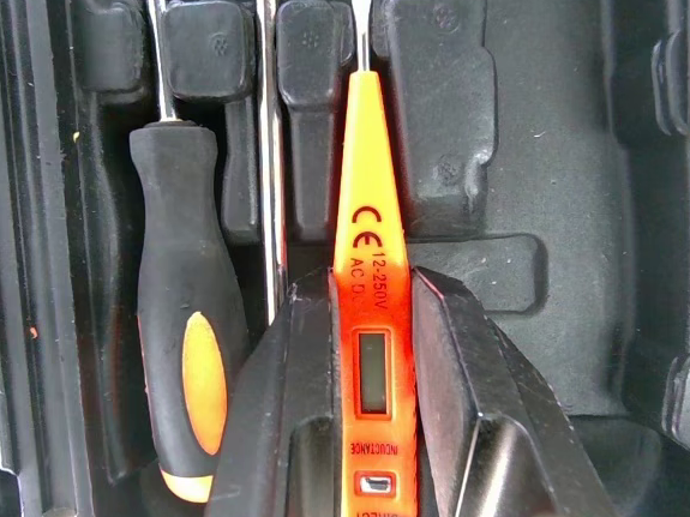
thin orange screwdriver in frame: Y
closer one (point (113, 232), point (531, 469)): point (531, 469)
